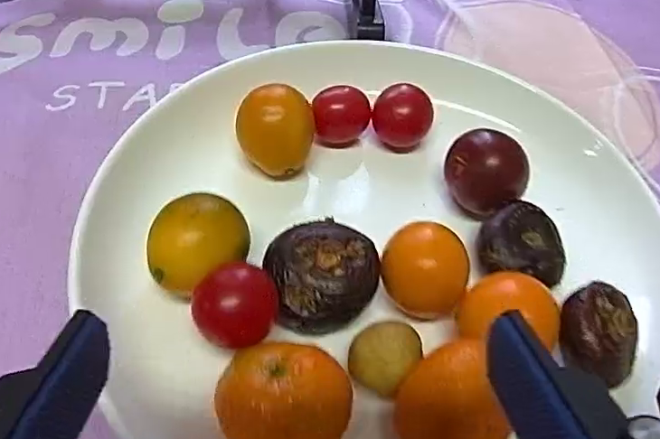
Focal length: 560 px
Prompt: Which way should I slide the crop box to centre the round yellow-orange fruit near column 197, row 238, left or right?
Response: left

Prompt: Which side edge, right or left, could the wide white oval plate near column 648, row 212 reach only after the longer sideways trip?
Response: left

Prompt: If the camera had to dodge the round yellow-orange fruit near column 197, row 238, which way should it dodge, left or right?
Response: right

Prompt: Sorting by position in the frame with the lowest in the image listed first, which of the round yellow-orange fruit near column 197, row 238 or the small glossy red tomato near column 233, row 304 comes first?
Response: the small glossy red tomato

